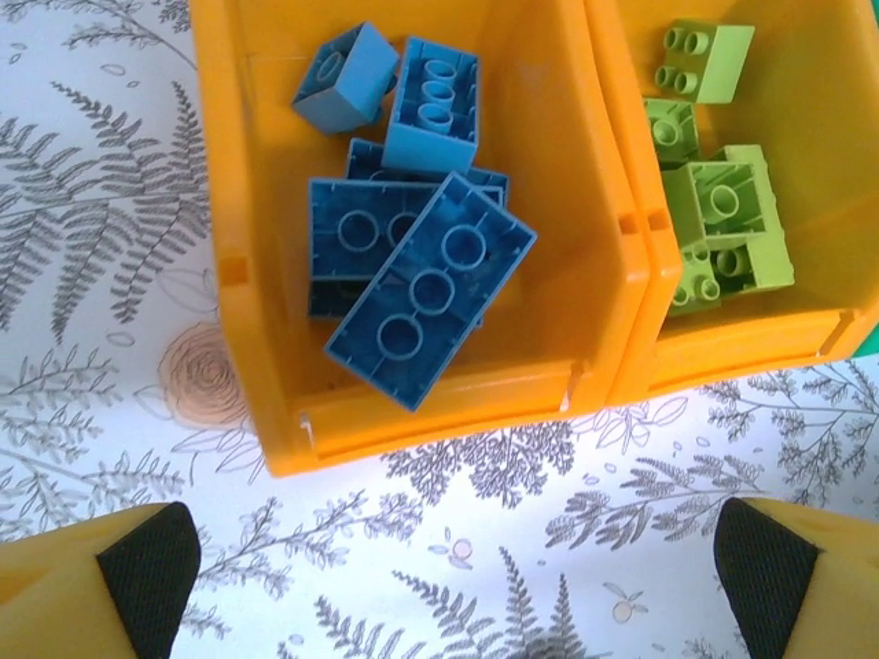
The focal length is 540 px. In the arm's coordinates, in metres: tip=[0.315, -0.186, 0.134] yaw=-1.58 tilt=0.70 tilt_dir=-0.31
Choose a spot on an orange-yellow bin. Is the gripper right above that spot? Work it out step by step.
Orange-yellow bin: at (440, 413)
Where the gripper would land: (379, 482)
Error right in the picture ~ 0.016 m
Error up in the picture ~ 0.024 m
Picture right, in the arm's axes = (cos(yaw), sin(yaw)) = (cos(-1.58), sin(-1.58)) = (-0.009, -1.000)
Picture up, in the arm's axes = (-sin(yaw), cos(yaw)) = (1.000, -0.009)
Move = error right * picture right + error up * picture up = 0.016 * (-0.009, -1.000) + 0.024 * (1.000, -0.009) = (0.024, -0.016) m
Target = tip + move = (0.315, -0.186) + (0.024, -0.016) = (0.339, -0.202) m
Length of the move = sqrt(0.024**2 + (-0.016)**2) = 0.029 m
Lined up (within 0.02 m)? 0.029 >= 0.02, so no
